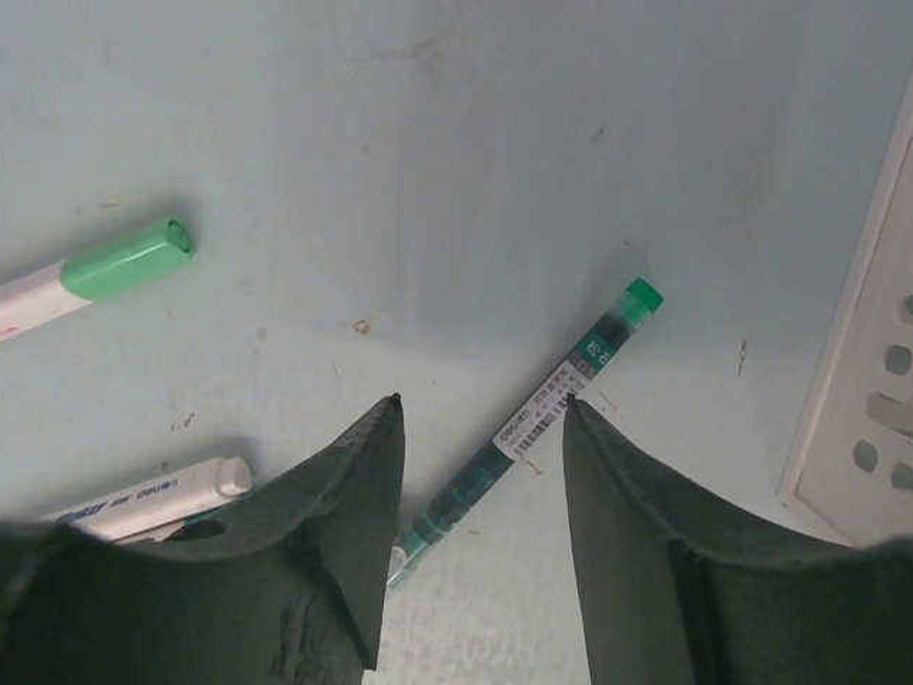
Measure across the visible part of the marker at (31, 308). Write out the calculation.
Actual size ~ 1.2 cm
Edge pixels: (20, 279), (38, 324)
Size in the image = sqrt((38 - 20)**2 + (324 - 279)**2) = 48 px
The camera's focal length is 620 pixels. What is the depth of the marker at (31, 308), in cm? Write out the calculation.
Distance = focal length * actual size / size in the image = 620 * 1.2 / 48 = 15.5 cm
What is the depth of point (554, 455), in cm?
17.5
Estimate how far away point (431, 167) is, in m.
0.160
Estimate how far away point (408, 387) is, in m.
0.171
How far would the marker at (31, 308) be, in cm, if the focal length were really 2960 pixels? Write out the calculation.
Distance = focal length * actual size / size in the image = 2960 * 1.2 / 48 = 74.0 cm
